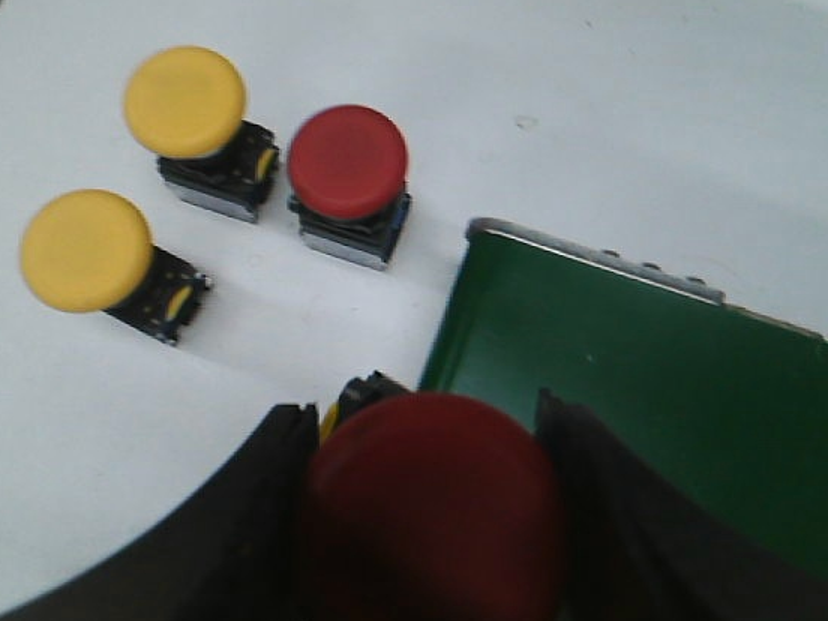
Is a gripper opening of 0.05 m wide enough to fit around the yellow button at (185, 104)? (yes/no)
Yes

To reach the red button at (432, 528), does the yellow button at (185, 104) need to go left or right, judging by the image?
right

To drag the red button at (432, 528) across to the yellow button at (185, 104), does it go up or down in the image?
up

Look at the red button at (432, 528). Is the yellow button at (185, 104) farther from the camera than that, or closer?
farther

